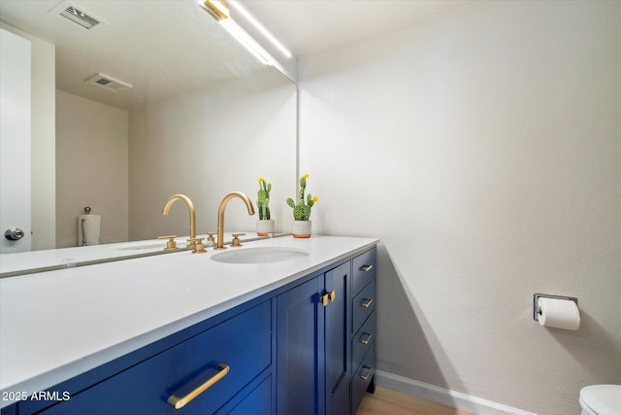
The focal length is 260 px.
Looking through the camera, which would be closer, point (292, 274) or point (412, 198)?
point (292, 274)

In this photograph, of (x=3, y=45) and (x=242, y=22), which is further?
(x=242, y=22)

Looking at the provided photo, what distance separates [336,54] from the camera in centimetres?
181

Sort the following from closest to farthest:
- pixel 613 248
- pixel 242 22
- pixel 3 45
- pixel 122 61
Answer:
pixel 3 45
pixel 122 61
pixel 613 248
pixel 242 22

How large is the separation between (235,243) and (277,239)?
363mm

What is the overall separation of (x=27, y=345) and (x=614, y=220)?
6.23 ft

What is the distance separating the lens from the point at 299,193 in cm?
191

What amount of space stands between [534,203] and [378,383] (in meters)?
1.33

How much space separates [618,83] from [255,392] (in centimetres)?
185

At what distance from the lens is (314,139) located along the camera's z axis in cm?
187

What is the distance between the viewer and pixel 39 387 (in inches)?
11.8

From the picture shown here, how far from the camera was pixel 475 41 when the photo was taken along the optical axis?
1414 millimetres

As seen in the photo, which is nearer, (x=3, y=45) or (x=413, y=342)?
(x=3, y=45)

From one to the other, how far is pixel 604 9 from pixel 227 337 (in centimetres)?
197

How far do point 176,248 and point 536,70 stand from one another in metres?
1.88

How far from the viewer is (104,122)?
0.88 meters

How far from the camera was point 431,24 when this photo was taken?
1517 millimetres

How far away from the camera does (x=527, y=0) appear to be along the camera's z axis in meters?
1.30

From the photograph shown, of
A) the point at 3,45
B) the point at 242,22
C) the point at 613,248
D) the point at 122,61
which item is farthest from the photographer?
the point at 242,22

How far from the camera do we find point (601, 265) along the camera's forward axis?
1.18m

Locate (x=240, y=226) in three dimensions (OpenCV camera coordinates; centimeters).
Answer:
(-42, 12, 159)

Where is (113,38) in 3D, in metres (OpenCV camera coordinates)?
(-0.69, -0.59, 0.92)

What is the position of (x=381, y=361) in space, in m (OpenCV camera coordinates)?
(0.44, 0.95, 1.63)
